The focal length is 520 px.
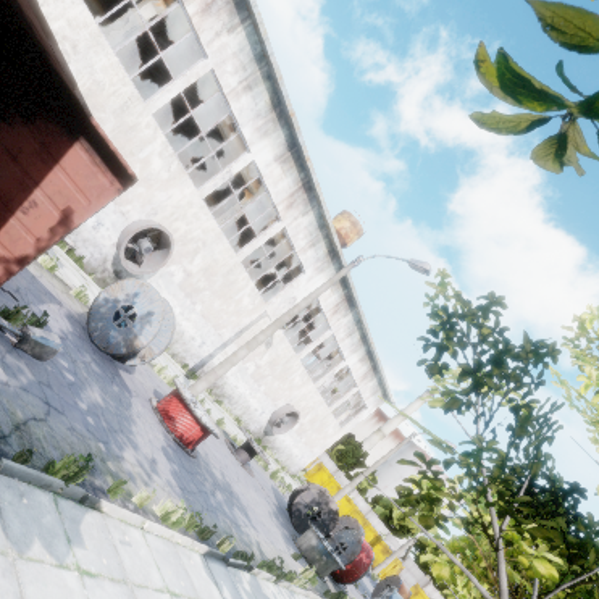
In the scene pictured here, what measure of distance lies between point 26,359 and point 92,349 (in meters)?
4.33

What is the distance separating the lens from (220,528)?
36.6ft

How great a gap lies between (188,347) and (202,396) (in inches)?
103

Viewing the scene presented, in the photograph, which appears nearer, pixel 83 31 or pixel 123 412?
pixel 123 412

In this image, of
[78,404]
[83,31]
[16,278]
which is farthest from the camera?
[83,31]

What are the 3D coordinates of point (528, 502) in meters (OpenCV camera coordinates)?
(2.88, 2.62, 7.00)

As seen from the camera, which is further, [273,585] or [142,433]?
[273,585]

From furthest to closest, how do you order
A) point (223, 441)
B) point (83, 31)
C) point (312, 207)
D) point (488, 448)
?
point (312, 207) → point (223, 441) → point (83, 31) → point (488, 448)

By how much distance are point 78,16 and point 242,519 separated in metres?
14.8

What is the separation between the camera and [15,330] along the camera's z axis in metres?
7.44

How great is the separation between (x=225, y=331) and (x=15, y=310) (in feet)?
58.7

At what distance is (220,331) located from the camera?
25.4 m

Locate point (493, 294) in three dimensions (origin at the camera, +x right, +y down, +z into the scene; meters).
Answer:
(1.95, -0.04, 5.64)

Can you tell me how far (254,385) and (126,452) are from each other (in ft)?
69.2

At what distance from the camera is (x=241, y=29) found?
17282 mm

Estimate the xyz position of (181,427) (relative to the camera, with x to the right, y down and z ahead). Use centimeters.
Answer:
(-316, 339, 1330)

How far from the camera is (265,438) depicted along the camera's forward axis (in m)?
34.4

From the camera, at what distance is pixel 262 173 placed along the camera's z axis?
21306mm

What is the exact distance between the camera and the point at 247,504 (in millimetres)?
16119

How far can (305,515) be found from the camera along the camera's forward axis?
22.0 metres

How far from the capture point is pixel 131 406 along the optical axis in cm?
1158

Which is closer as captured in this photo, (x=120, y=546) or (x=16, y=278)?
(x=120, y=546)

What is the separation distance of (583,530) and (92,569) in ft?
17.8
